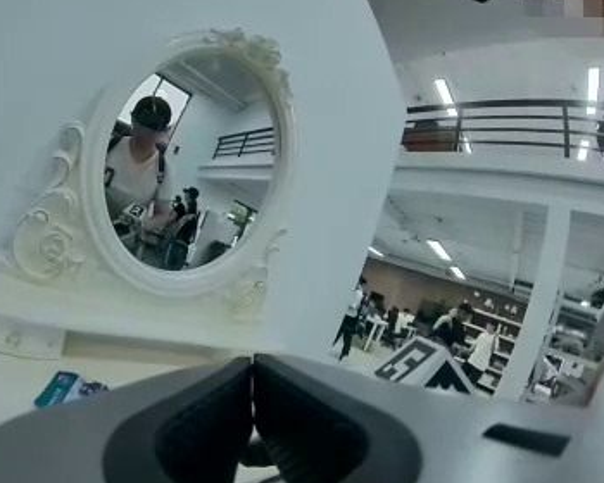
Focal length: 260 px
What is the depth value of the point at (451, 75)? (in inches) approx. 161.5 inches
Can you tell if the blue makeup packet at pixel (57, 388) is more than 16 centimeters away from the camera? yes
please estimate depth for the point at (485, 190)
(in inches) approx. 99.9 inches
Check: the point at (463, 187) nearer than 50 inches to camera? no
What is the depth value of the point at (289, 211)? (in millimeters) approx. 778 millimeters
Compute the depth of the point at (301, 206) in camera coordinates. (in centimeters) approx. 81.8 centimeters
